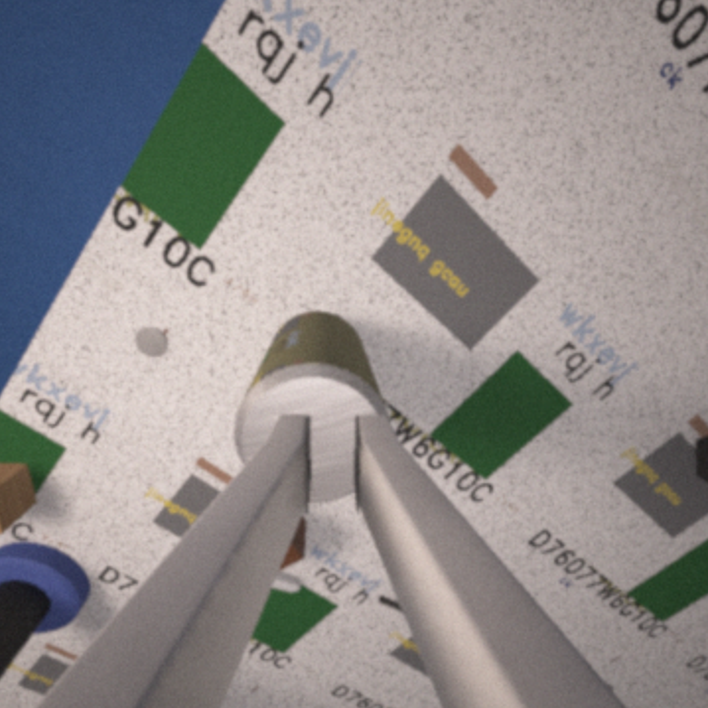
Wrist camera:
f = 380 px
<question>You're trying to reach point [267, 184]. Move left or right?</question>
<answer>Left.</answer>
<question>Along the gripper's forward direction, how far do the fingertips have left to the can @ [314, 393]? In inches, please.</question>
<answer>1.0 inches.</answer>
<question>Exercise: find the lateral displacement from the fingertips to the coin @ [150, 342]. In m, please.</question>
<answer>Left 0.124 meters.</answer>
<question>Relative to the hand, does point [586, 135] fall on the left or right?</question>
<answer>Right.</answer>
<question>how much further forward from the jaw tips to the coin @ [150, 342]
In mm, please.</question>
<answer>143 millimeters.</answer>
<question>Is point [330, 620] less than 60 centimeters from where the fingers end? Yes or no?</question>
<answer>Yes.</answer>
